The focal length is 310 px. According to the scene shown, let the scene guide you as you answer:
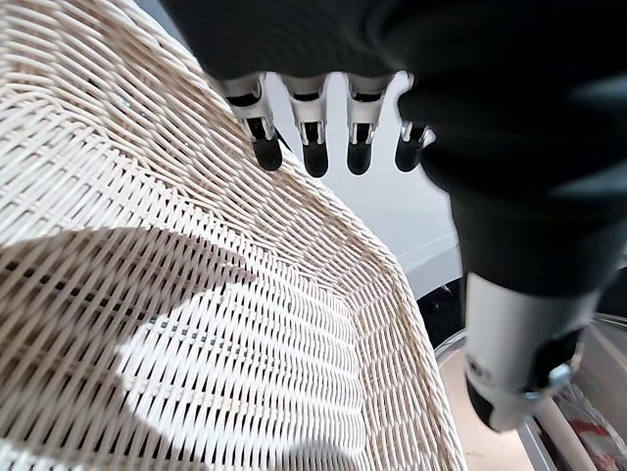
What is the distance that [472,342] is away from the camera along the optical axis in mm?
78

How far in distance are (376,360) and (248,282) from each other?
0.129 metres

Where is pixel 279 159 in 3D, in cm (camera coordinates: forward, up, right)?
(14.0, 4.3, -1.9)

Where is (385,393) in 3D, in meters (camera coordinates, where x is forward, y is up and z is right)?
(0.237, -0.108, 0.050)

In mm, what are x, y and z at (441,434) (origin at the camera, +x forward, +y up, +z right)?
(206, -121, 81)

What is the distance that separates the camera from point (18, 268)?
11.3 cm

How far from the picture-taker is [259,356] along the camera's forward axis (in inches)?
7.19

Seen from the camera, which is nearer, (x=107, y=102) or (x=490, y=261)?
(x=490, y=261)

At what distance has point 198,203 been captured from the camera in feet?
0.662

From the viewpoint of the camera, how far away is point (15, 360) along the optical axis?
0.101 meters

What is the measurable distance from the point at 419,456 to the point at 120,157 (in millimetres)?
261

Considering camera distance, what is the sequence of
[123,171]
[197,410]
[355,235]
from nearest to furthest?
[197,410] < [123,171] < [355,235]

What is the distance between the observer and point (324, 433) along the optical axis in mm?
194

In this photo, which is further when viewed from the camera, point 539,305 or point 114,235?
point 114,235

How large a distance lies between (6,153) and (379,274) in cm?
25.6

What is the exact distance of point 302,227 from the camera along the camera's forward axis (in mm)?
241

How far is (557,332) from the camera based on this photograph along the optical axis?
0.064 m

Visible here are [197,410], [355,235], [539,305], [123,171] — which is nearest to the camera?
[539,305]

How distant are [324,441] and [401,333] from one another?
109mm

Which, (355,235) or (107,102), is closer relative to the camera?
(107,102)

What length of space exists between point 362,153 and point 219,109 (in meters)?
0.094

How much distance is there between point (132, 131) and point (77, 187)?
4.8cm

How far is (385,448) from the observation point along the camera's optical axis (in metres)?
0.212
